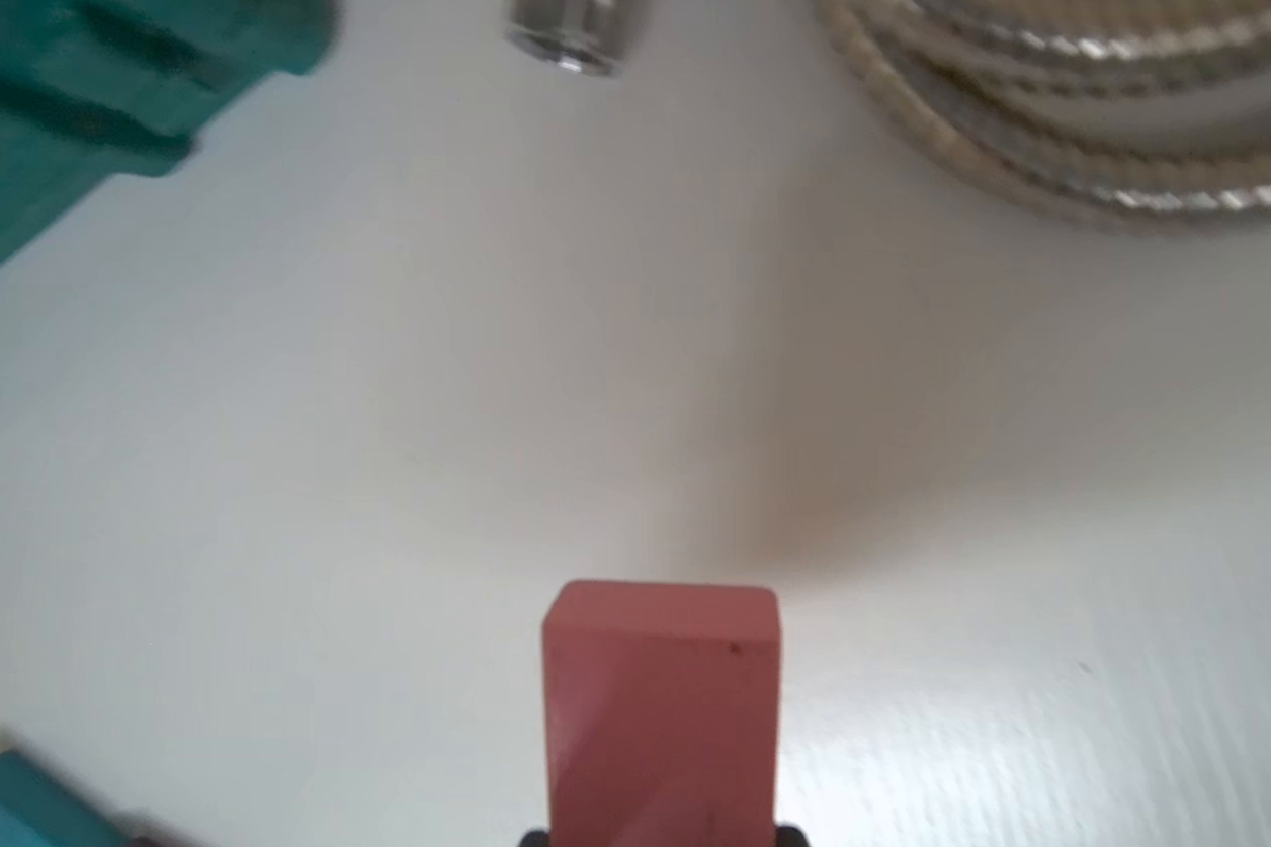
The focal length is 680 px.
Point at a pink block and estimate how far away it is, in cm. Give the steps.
Position in the image: (662, 657)
Endpoints: (551, 821), (773, 828)
Size in the image = sqrt((773 - 551)**2 + (828 - 821)**2) = 222 px
Actual size ~ 2.8 cm
Depth = focal length * actual size / size in the image = 680 * 2.8 / 222 = 8.6 cm
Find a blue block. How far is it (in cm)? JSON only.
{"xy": [27, 829], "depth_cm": 21.6}
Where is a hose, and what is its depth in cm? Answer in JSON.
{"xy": [952, 36], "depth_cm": 11.4}
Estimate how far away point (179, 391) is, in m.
0.189
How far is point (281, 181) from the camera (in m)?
0.169
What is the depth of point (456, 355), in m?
0.162
